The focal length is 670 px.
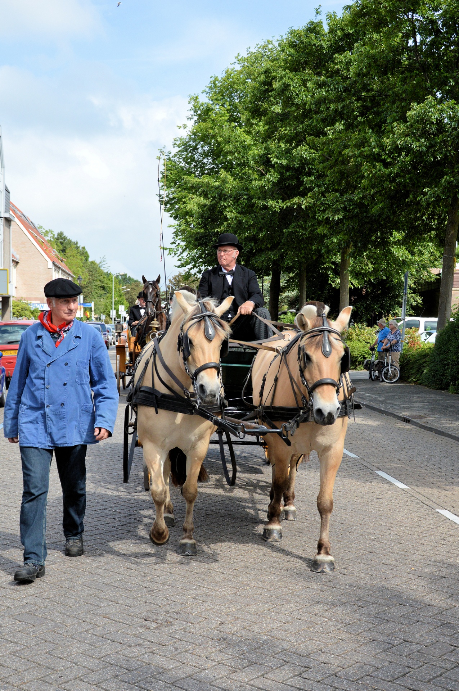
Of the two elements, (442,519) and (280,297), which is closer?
(442,519)

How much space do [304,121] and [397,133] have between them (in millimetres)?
10309

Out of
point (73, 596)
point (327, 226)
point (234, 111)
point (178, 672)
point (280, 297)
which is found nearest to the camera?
point (178, 672)

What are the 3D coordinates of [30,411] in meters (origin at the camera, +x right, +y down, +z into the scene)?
(-1.42, 0.48, 4.80)

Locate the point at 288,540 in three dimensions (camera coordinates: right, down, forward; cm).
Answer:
(51, 166, 572)

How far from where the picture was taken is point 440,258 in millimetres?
39531

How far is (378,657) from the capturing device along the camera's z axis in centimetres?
356

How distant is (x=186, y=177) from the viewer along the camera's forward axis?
32.7 m

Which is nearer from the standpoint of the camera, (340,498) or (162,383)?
(162,383)

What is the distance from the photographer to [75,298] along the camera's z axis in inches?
192

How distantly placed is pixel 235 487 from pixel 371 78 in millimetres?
15817

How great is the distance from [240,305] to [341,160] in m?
14.3

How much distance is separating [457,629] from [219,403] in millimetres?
2208

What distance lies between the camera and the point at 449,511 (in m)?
6.88

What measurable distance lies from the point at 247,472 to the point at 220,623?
4.55 metres

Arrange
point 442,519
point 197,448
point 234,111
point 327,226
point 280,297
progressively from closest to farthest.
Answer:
1. point 197,448
2. point 442,519
3. point 327,226
4. point 234,111
5. point 280,297

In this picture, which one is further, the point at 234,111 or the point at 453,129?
the point at 234,111

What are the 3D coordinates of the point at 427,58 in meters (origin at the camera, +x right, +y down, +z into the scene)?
(5.32, -7.70, 17.97)

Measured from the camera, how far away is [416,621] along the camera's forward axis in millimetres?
4055

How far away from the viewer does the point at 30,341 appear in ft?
15.9

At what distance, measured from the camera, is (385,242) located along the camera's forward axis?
67.4 feet

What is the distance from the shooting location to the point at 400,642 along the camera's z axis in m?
3.76

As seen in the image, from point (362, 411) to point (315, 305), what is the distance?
11.4 m
